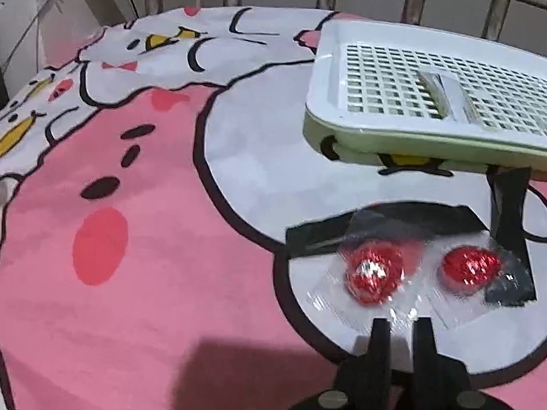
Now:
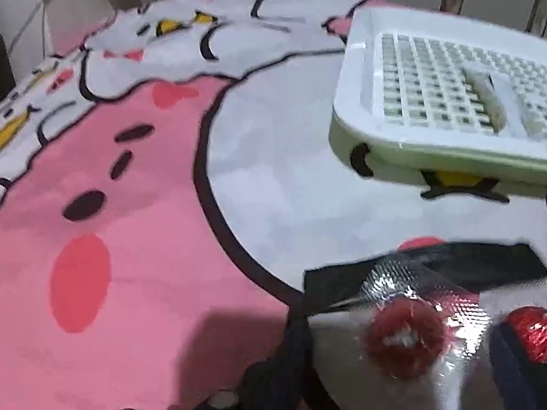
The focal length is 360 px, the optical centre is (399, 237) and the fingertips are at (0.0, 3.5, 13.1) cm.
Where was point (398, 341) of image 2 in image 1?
[360, 274]
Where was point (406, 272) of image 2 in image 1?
[365, 226]
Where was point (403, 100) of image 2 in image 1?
[364, 99]
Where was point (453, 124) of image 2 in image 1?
[406, 116]
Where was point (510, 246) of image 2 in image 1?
[453, 207]
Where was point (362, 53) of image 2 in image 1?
[329, 61]
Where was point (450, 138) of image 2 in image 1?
[402, 123]
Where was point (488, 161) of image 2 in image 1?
[433, 140]
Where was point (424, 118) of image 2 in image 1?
[381, 112]
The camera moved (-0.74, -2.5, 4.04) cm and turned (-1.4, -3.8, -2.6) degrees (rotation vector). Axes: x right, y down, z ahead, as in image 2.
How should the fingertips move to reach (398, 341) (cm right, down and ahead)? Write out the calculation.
Same point in image 1: (360, 274)
Lens distortion: small
With the camera's turn undone = (360, 274) rotated by (1.4, 3.8, 2.6) degrees = (383, 264)
Disparity in y = 264 - 341 = -77 px
Pixels from centre = 264 - 237 = 27 px
Depth = (focal length * move down - pixels from centre * move ahead) / disparity = (360 * (-2.5) - 27 * 4.04) / (-77) = (-900 - 109.08) / (-77) = -1009.08 / (-77) = 13.1 cm
Right of the camera = (x - centre x) * depth / focal length = (398 - 399) * 13.1 / 360 = 0.0 cm
Down from the camera = (y - centre y) * depth / focal length = (341 - 237) * 13.1 / 360 = 3.8 cm
Offset = (right, down, depth) - fingertips = (0.0, 3.8, 13.1) - (0.0, 3.5, 13.1) = (0.0, 0.3, 0.0) cm
If I closed now, would that point be between the fingertips? yes
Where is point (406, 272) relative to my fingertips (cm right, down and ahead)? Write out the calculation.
Same point in image 1: (365, 226)
Lens distortion: small
With the camera's turn undone = (365, 226) rotated by (1.4, 3.8, 2.6) degrees = (390, 216)
Disparity in y = 216 - 272 = -56 px
Pixels from centre = 216 - 237 = -21 px
Depth = (focal length * move down - pixels from centre * move ahead) / disparity = (360 * (-2.5) - (-21) * 4.04) / (-56) = (-900 - (-84.84)) / (-56) = -815.16 / (-56) = 14.6 cm
Right of the camera = (x - centre x) * depth / focal length = (406 - 399) * 14.6 / 360 = 0.3 cm
Down from the camera = (y - centre y) * depth / focal length = (272 - 237) * 14.6 / 360 = 1.4 cm
Offset = (right, down, depth) - fingertips = (0.3, 1.4, 14.6) - (0.0, 3.5, 13.1) = (0.3, -2.1, 1.5) cm
If I closed now, would that point be between the fingertips? no
